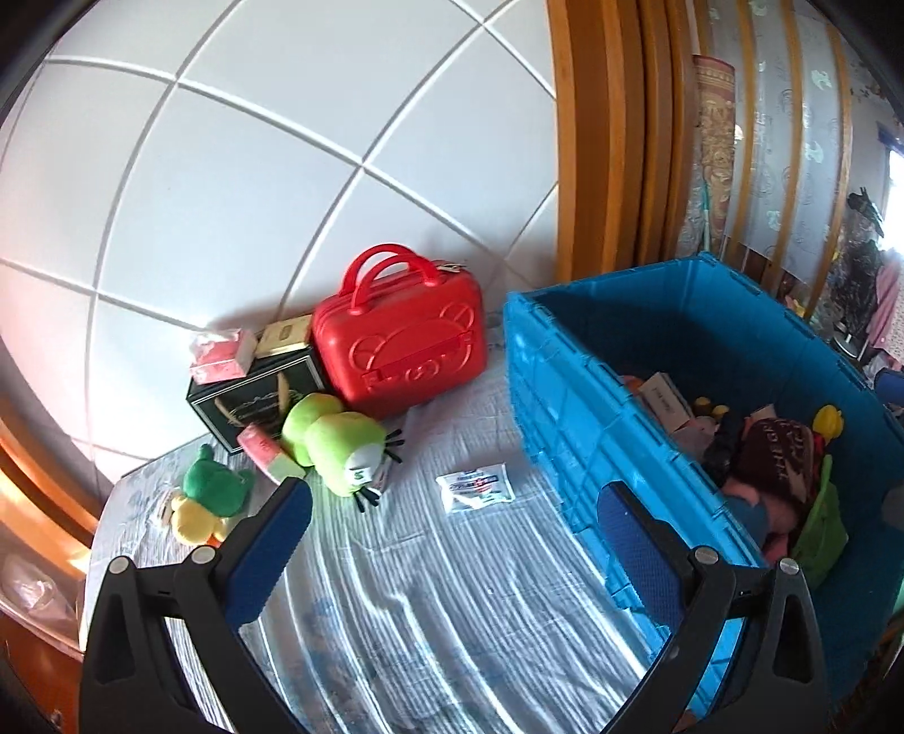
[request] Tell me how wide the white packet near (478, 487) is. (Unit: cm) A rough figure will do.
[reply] 6 cm, roughly.
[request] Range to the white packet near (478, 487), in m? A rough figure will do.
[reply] Its depth is about 0.53 m.
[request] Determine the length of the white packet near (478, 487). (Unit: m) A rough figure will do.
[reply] Around 0.11 m, longest side.
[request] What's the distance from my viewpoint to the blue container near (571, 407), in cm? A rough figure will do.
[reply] Roughly 31 cm.
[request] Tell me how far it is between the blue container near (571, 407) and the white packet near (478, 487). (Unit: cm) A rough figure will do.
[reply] I get 27 cm.
